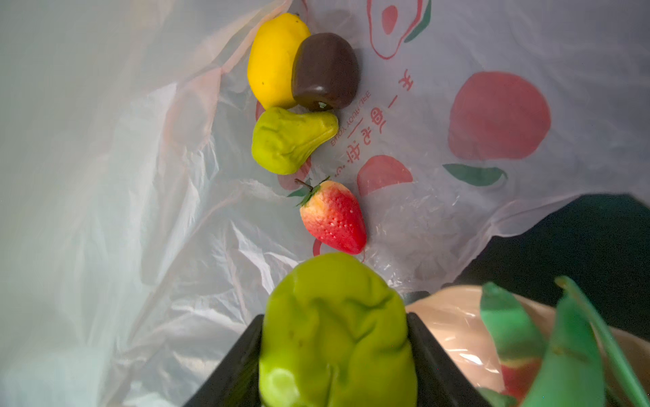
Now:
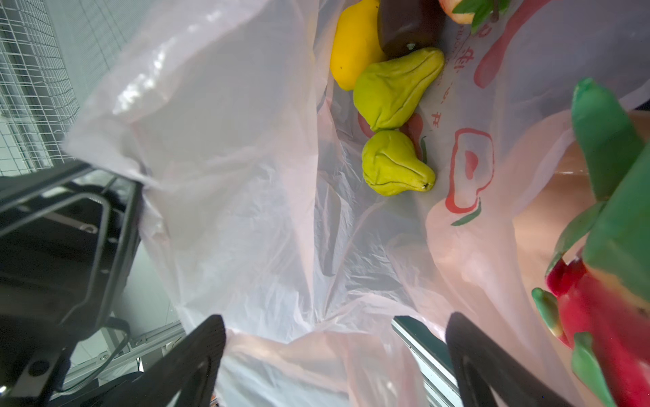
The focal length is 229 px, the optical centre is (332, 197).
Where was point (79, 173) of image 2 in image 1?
moved
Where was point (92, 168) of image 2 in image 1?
moved
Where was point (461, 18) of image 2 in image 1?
moved
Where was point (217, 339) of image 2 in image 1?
on the gripper
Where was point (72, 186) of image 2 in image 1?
moved
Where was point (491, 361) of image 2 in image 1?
on the gripper
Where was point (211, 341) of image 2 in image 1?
on the gripper
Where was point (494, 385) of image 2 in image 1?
on the gripper
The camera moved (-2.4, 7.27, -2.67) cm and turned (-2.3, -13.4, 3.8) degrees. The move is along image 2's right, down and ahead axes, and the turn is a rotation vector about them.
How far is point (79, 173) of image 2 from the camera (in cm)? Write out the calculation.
In image 1: it moved, so can't triangulate
Depth ≈ 9.1 cm
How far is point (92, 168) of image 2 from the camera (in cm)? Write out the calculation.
In image 1: it moved, so can't triangulate
Depth ≈ 9.3 cm
